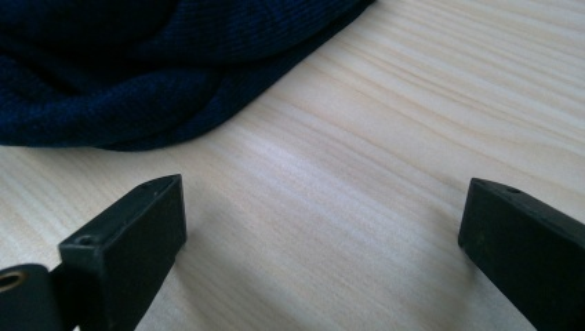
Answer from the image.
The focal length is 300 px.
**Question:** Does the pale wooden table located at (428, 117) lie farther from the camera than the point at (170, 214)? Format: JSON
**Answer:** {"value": true}

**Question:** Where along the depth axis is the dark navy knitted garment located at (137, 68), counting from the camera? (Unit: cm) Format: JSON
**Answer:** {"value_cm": 12.1}

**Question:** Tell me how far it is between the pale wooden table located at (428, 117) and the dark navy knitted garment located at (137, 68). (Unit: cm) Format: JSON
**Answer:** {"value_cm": 12.0}

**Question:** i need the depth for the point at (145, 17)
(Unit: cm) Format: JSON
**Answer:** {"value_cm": 10.1}

